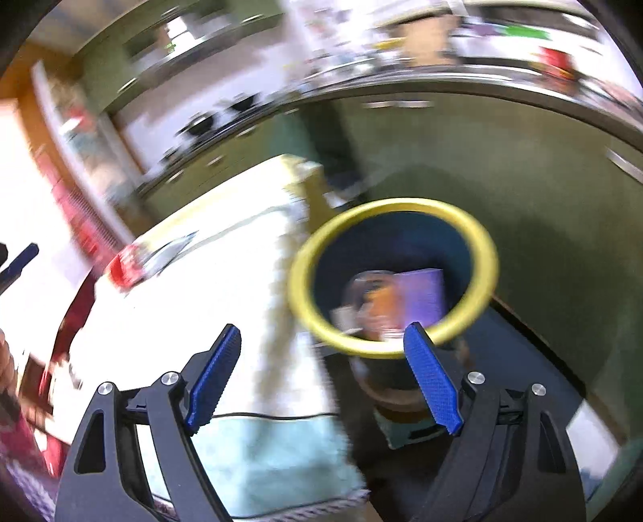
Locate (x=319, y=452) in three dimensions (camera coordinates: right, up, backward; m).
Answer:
(0.001, -0.149, -0.155)

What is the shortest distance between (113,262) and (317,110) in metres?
1.213

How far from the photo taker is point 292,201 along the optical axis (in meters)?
0.390

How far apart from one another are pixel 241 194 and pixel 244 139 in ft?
4.815

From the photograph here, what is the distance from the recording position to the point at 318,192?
570 mm

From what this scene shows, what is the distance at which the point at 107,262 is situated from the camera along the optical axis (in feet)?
3.501

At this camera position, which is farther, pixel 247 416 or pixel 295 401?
pixel 295 401

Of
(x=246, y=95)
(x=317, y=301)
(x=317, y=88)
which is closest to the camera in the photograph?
(x=317, y=301)

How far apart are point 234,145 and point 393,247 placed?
169.0cm

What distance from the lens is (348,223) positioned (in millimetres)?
351

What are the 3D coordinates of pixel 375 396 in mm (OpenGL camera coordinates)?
(102, -239, -396)

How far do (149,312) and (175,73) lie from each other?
2338mm

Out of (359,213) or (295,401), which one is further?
(359,213)

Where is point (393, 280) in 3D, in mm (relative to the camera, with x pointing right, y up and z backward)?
(103, -22, -331)

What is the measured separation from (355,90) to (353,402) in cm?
114.6

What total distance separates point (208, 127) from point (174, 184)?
0.558 metres

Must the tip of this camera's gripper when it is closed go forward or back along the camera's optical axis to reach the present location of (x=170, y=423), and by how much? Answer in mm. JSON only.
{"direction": "back", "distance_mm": 79}

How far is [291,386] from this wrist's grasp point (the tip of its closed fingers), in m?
0.108

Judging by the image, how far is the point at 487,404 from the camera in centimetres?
5.4

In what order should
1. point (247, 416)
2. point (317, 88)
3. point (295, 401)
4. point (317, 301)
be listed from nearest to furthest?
point (247, 416) → point (295, 401) → point (317, 301) → point (317, 88)

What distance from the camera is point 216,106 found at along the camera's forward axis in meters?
1.797

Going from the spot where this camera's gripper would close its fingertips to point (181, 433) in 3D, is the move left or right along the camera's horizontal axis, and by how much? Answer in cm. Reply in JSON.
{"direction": "left", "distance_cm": 3.8}

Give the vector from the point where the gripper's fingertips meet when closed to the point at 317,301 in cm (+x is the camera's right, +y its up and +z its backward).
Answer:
(-0.3, -1.0, -17.9)

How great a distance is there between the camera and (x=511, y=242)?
53.3 cm

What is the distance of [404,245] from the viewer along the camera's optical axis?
36.1 cm

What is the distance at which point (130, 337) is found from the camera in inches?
10.98

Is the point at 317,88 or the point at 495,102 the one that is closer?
the point at 495,102
